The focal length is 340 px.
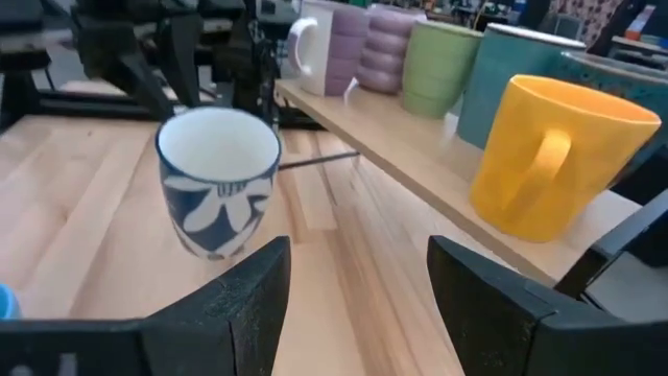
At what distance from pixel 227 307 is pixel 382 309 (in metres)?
0.318

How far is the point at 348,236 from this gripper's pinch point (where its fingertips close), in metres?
0.334

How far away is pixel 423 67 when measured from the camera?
40.0 cm

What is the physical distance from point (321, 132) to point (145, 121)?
1.089 ft

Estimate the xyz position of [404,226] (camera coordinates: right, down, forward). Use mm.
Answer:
(104, 52, 481)

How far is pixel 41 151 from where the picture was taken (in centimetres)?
48.1

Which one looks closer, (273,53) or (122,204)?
(122,204)

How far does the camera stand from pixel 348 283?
1.228ft

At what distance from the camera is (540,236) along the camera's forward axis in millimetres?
240

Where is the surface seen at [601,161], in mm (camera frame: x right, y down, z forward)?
(162, -17, 200)

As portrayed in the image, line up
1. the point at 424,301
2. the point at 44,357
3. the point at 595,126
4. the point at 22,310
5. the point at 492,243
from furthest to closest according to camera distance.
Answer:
the point at 424,301 → the point at 22,310 → the point at 492,243 → the point at 595,126 → the point at 44,357

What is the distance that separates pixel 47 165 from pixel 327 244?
40.1 cm

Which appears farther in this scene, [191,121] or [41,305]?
[41,305]

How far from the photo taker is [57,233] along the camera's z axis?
364 millimetres

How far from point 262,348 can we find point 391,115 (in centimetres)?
37.8

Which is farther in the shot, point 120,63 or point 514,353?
point 120,63

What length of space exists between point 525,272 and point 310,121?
536mm

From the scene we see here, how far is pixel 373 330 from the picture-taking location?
1.083 feet

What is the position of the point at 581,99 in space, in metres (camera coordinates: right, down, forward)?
(0.186, -0.067, 0.248)

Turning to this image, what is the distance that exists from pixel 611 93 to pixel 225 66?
1.815ft

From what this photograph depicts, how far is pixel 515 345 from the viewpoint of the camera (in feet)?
0.211

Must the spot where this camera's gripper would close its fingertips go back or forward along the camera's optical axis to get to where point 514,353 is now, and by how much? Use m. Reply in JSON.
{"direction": "back", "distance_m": 0.045}

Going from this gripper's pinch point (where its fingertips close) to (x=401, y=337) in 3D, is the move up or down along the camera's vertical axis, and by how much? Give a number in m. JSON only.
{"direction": "down", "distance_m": 0.126}

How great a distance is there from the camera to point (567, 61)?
10.54 inches

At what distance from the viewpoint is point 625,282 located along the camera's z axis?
1747mm

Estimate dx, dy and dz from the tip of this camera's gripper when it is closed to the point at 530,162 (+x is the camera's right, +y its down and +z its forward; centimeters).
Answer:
(11.6, -3.6, 10.3)

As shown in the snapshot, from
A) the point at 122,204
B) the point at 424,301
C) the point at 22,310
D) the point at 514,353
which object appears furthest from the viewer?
the point at 122,204
